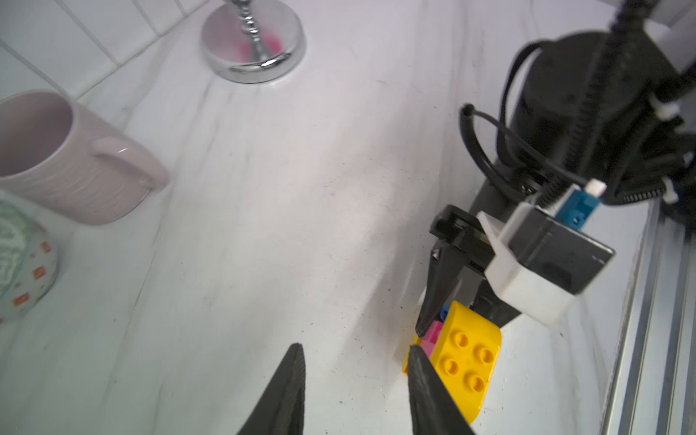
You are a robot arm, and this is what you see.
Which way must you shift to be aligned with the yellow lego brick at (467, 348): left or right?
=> right
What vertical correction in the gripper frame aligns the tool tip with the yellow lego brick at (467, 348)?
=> 48 mm down
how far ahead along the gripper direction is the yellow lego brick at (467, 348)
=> about 40 mm
